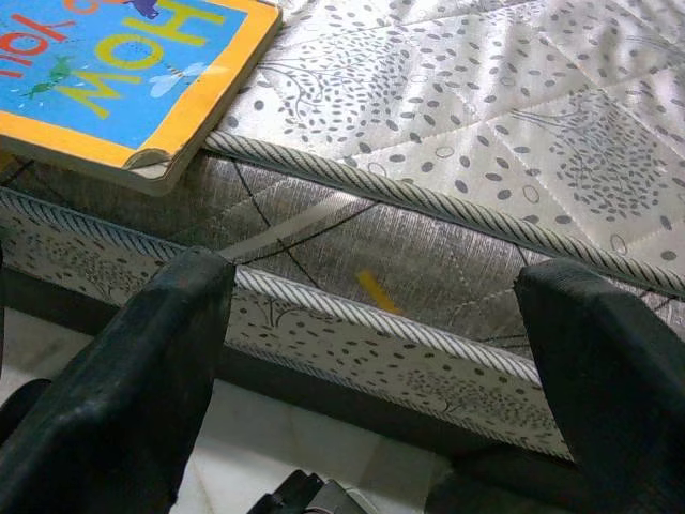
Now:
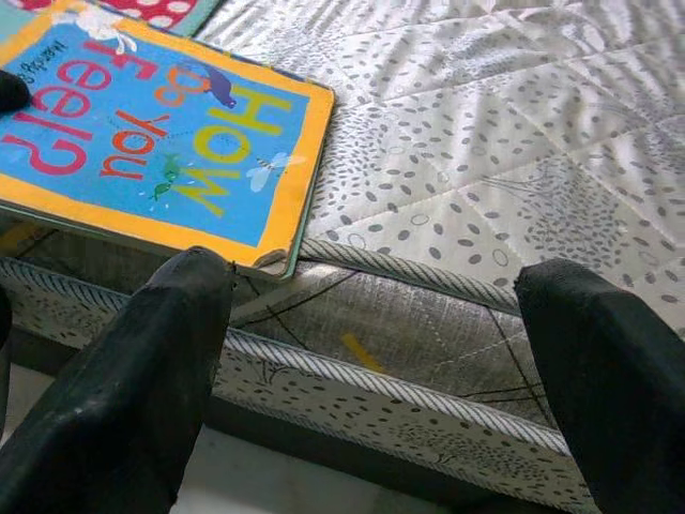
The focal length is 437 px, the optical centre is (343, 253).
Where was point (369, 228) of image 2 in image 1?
[390, 158]
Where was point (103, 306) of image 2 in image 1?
[99, 240]
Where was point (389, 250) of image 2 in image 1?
[412, 181]
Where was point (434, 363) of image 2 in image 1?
[454, 304]
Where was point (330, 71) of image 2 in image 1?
out of view
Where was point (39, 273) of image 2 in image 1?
[29, 203]
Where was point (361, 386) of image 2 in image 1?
[375, 327]
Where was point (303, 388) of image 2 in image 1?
[311, 330]
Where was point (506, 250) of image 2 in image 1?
[538, 186]
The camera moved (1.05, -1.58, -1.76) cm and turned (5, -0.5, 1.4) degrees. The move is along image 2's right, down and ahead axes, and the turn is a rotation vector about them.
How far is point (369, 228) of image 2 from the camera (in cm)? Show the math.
Match in image 1: (390, 158)
Lens distortion: small
Without the rotation = (390, 158) rotated by (-5, 0.5, -1.4) degrees = (391, 196)
Shift in y = 196 - 228 = -32 px
Pixels from centre = 196 - 253 = -57 px
Depth = (focal length * move down - pixels from centre * move ahead) / shift = (437 * (-1.58) - (-57) * (-1.76)) / (-32) = (-690.46 - 100.32) / (-32) = -790.78 / (-32) = 24.7 cm
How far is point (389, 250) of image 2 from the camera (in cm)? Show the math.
Match in image 1: (412, 181)
Lens distortion: small
Without the rotation = (412, 181) rotated by (-5, 0.5, -1.4) degrees = (414, 218)
Shift in y = 218 - 250 = -32 px
Pixels from centre = 218 - 253 = -35 px
Depth = (focal length * move down - pixels from centre * move ahead) / shift = (437 * (-1.58) - (-35) * (-1.76)) / (-32) = (-690.46 - 61.6) / (-32) = -752.06 / (-32) = 23.5 cm
